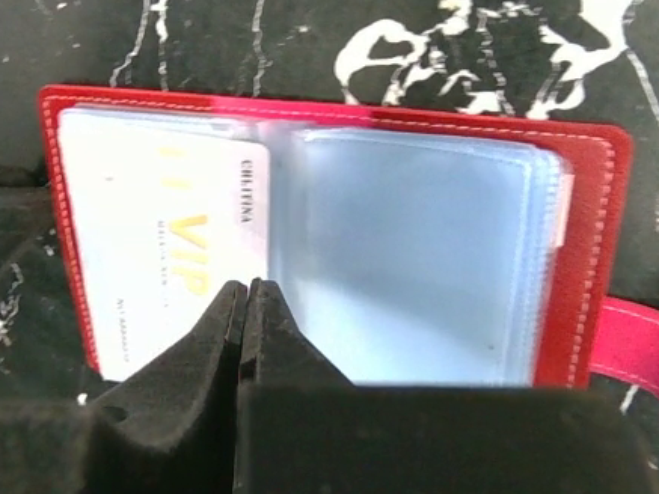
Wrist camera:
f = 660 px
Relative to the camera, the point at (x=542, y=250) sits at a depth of 15 cm.
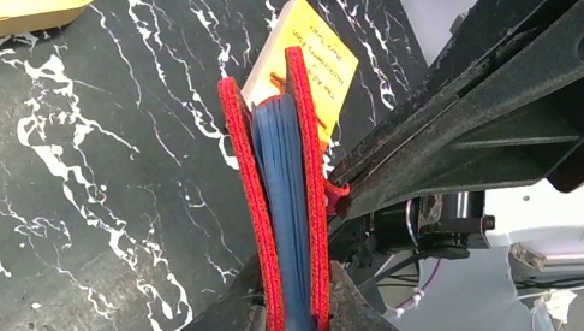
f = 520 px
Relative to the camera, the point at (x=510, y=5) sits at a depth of 14 cm.
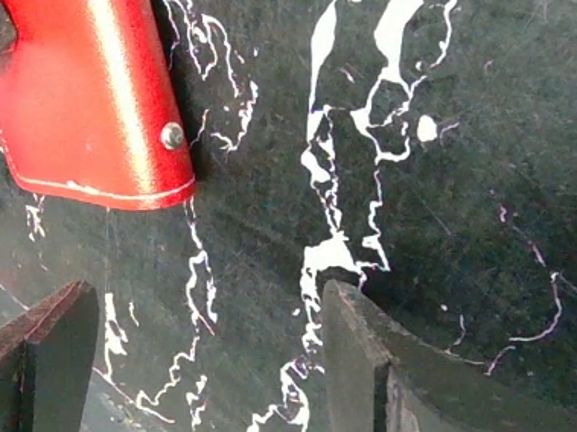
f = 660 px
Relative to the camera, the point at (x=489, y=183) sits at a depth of 12 cm.
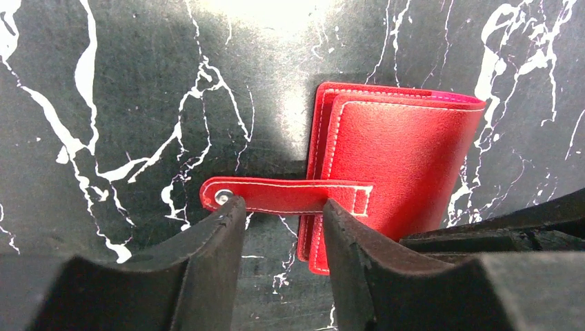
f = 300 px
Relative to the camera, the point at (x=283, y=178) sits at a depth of 16 cm.
